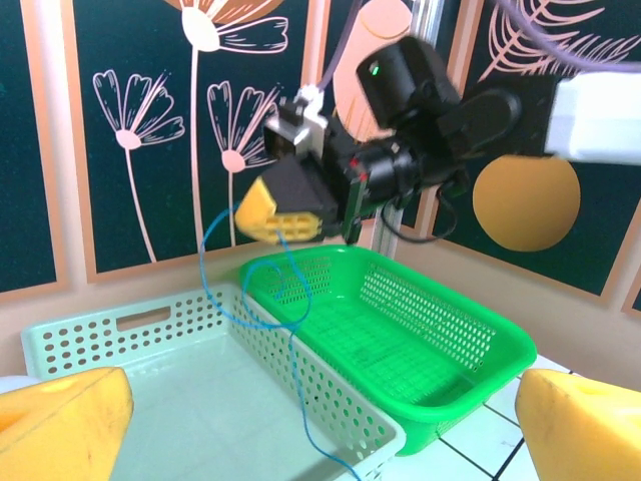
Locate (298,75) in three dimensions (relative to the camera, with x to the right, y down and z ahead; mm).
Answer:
(-30, -256, 605)

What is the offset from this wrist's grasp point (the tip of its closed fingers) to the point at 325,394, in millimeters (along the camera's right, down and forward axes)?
(6, 129, 332)

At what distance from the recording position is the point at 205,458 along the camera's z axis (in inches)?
15.43

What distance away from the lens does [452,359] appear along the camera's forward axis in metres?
0.578

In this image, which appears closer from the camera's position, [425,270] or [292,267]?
[292,267]

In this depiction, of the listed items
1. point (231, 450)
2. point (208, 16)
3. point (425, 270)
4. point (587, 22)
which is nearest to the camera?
point (231, 450)

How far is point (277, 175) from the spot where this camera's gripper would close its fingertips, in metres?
0.232

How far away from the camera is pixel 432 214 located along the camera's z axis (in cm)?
81.5

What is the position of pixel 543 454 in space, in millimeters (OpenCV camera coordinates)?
(49, 46, 85)

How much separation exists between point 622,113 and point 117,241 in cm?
51.6

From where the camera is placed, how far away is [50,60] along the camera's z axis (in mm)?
392

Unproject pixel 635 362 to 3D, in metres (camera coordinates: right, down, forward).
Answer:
(0.483, 0.182, 0.599)

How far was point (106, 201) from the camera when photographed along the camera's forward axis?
472mm

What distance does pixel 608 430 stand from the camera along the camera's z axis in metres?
0.066

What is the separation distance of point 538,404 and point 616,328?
675mm

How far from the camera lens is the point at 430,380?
545 millimetres

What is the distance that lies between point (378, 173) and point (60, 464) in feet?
0.904

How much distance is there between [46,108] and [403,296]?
0.535 metres

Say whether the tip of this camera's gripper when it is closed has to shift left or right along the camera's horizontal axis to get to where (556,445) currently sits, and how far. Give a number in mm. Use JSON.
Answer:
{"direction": "right", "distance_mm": 48}

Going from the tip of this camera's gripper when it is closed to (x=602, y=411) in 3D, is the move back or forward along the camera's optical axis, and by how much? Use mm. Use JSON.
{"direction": "back", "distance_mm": 23}

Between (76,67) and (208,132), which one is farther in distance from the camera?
(208,132)

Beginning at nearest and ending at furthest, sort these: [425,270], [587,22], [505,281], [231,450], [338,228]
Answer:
1. [338,228]
2. [231,450]
3. [587,22]
4. [505,281]
5. [425,270]

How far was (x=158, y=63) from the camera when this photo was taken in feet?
1.516

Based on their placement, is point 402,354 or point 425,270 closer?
point 402,354

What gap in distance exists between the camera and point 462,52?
0.713 meters

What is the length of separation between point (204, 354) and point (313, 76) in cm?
44.9

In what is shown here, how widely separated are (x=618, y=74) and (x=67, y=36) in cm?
47.8
